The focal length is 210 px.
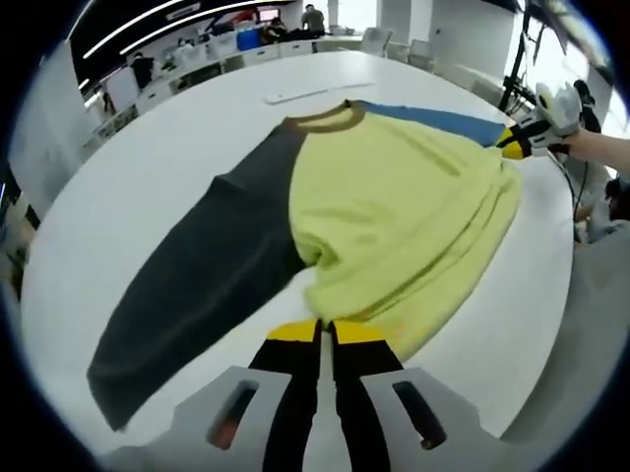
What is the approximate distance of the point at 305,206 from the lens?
0.18 m

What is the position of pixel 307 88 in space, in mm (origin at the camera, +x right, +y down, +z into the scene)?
(-36, -325, 391)

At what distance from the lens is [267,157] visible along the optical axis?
9.06 inches

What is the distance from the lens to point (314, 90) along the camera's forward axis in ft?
1.23

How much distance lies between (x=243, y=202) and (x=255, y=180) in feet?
0.10

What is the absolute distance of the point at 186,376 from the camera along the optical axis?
0.343 ft

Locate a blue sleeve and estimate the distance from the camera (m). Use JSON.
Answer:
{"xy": [443, 119], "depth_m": 0.308}

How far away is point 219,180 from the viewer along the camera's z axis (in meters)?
0.20

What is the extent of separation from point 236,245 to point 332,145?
163 mm

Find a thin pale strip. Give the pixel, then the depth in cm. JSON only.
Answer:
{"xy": [304, 95], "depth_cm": 36.2}

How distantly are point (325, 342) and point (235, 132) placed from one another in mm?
314

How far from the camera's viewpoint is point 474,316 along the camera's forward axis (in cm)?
12.7

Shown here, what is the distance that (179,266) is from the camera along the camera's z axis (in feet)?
0.50

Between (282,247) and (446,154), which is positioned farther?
(446,154)

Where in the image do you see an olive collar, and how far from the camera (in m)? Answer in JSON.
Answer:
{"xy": [323, 118], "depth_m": 0.286}

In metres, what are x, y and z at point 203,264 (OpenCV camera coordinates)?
(-0.102, 0.028, 0.155)

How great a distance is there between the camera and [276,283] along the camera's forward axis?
0.15 metres

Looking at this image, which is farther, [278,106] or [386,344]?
[278,106]

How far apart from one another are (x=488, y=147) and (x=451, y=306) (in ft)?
0.99

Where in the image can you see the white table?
(148, 148)

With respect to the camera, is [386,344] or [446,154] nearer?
[386,344]

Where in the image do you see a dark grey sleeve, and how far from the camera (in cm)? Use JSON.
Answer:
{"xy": [187, 285], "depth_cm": 14.3}
